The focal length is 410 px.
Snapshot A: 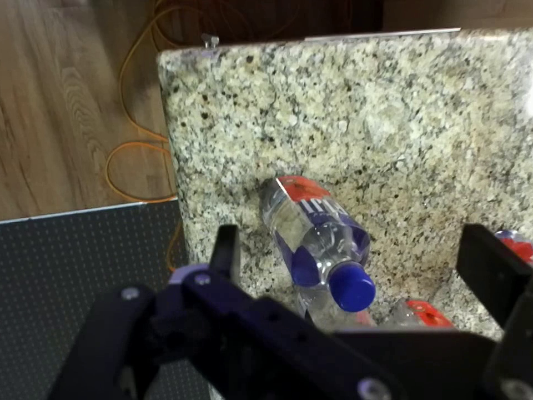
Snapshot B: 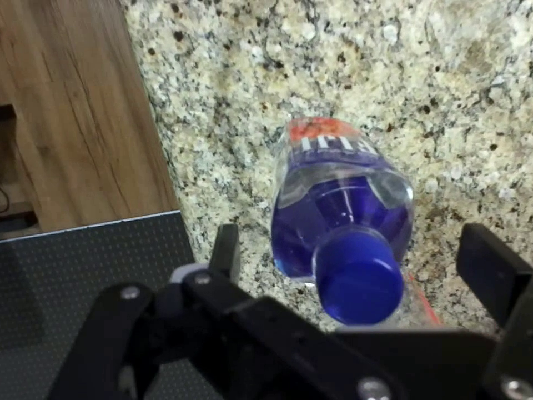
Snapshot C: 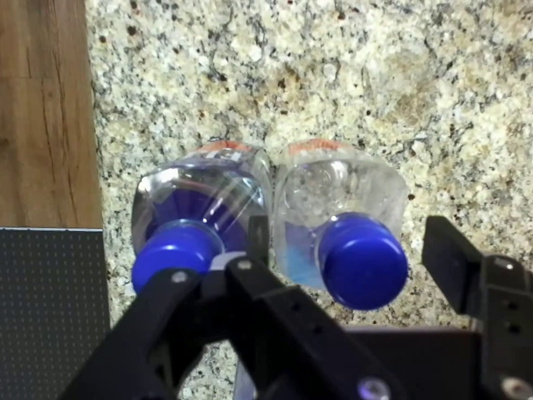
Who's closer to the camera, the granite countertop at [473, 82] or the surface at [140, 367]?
the surface at [140, 367]
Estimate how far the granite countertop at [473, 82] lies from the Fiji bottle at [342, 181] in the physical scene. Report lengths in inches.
7.3in
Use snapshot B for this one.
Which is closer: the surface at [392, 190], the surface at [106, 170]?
the surface at [392, 190]
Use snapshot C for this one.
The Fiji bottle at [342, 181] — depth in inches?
6.8in
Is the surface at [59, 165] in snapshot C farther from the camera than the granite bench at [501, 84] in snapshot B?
yes
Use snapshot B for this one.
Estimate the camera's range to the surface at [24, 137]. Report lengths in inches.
46.9in
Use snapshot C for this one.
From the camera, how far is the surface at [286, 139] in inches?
12.1in
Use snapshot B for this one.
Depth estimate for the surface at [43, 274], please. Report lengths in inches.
53.4in
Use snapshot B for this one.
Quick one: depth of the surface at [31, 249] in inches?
52.1in
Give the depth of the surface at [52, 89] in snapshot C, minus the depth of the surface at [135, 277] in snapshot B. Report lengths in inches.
-8.5in
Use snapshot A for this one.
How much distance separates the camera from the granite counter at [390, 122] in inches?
17.3in
